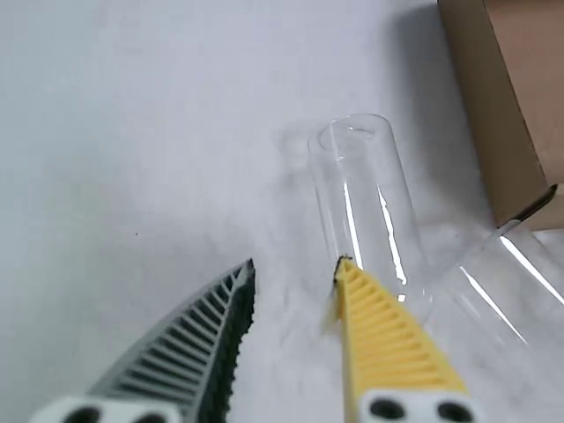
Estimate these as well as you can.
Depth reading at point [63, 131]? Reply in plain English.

I'd estimate 24.6 centimetres.

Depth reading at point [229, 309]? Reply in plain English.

I'd estimate 10.5 centimetres.

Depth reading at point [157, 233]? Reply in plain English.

I'd estimate 21.2 centimetres.

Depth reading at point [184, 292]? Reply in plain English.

I'd estimate 19.8 centimetres.

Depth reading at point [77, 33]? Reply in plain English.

I'd estimate 27.7 centimetres.

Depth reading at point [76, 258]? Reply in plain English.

I'd estimate 21.2 centimetres.

